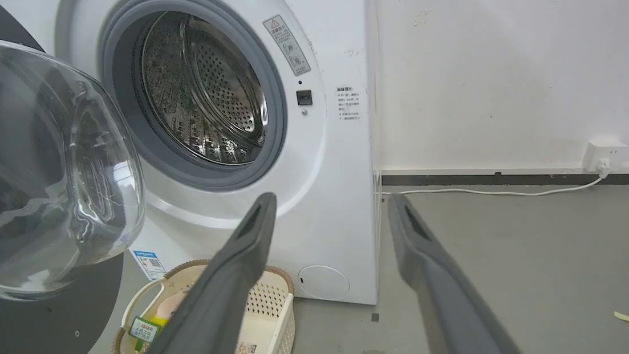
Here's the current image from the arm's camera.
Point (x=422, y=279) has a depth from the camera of 0.077 metres.
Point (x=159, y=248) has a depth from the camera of 0.668 metres.
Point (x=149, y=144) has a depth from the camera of 0.552 metres.
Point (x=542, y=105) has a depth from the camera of 0.791 metres.
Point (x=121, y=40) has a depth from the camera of 0.453 metres.
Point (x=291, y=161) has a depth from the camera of 0.481 metres.
